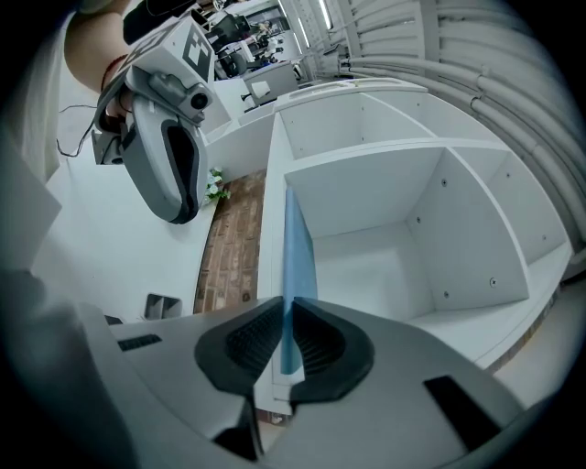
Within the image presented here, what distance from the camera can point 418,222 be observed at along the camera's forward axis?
27.5 centimetres

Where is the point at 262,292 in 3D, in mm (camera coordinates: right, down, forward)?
(-28, 61, 129)

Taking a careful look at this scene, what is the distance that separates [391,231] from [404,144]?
24.7cm

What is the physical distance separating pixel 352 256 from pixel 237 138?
626 millimetres

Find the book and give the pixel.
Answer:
(297, 257)

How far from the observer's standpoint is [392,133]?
11.12 inches

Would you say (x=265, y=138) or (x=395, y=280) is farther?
(x=265, y=138)

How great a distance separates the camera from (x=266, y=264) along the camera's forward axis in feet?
0.470

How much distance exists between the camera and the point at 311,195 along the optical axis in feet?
0.818

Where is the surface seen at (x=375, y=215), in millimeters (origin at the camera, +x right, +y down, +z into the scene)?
(212, -38, 314)

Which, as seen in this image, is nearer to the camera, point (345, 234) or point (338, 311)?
point (338, 311)

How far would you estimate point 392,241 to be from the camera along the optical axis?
32.9 cm

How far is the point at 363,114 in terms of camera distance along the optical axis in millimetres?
394

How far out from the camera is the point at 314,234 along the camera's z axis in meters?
0.379

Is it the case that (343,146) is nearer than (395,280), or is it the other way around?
(395,280)

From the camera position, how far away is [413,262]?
28.4cm

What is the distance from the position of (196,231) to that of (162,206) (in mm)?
596

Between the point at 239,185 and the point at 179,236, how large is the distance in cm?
47.3
